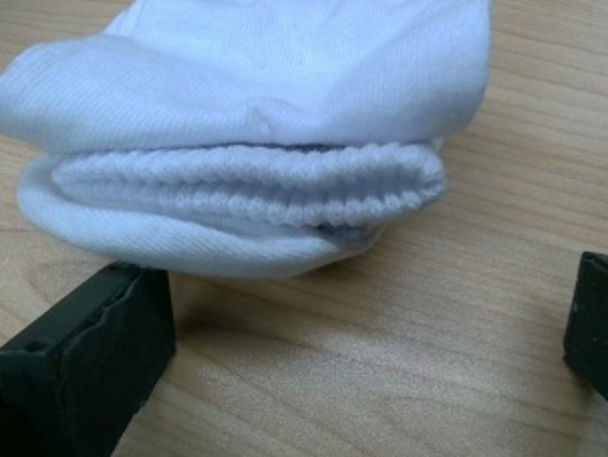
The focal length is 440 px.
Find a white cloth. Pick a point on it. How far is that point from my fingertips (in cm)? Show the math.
Where the fingertips would meet: at (363, 274), depth ≈ 11.2 cm
White cloth: at (234, 121), depth ≈ 6.8 cm
Ahead = object depth − fingertip depth = 6.8 − 11.2 = -4.4 cm
Right of the fingertips ≈ -2.4 cm
Down from the fingertips ≈ -2.7 cm
Straight-line distance = √(ahead² + right² + down²) = √((-4.4)² + (-2.4)² + (-2.7)²) = 5.7 cm
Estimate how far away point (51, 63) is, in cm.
7.5
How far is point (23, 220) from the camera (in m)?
0.114
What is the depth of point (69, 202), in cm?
7.6
